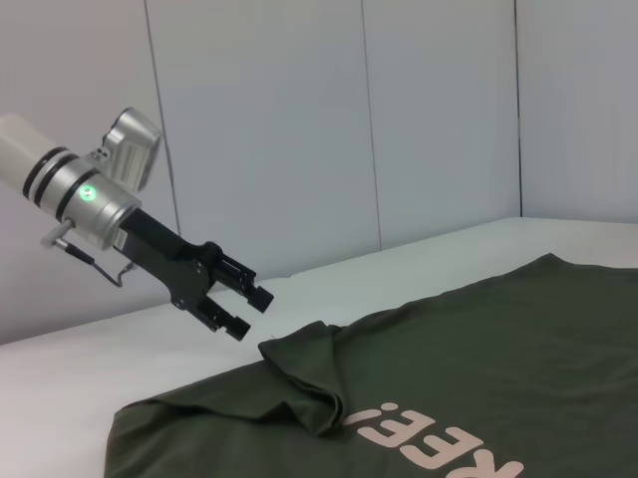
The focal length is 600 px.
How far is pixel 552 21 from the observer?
116.9cm

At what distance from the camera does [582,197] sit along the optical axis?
118.0 cm

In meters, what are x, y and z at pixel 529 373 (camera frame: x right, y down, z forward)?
(0.171, 0.111, 0.507)

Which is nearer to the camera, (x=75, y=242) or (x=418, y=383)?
(x=418, y=383)

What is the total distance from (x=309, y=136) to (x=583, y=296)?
1.648 ft

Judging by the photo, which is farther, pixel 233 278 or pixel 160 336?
pixel 160 336

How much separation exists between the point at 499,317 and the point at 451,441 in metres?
0.274

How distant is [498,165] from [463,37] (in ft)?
0.887

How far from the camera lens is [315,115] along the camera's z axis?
1.005 metres

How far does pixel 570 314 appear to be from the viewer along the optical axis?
64.7 cm

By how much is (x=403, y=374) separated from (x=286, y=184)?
52.3cm

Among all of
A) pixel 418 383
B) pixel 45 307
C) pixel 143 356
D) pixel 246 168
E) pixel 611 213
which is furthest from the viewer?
pixel 611 213

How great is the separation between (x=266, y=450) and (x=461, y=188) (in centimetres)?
88.8

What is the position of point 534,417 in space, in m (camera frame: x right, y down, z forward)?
(0.149, 0.125, 0.433)

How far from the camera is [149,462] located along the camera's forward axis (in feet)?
1.369

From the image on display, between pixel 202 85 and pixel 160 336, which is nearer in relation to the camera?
pixel 160 336

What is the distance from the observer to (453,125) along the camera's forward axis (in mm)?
1181

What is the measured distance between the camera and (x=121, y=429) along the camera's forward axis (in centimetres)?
45.9

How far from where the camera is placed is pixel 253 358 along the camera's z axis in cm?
61.6

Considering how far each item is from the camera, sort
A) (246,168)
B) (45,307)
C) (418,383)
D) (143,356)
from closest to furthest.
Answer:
(418,383) < (143,356) < (45,307) < (246,168)

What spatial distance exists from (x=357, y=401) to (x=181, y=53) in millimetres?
601

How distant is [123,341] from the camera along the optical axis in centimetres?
71.9

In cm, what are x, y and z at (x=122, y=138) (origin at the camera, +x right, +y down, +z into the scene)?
(-18.4, -9.3, 55.2)
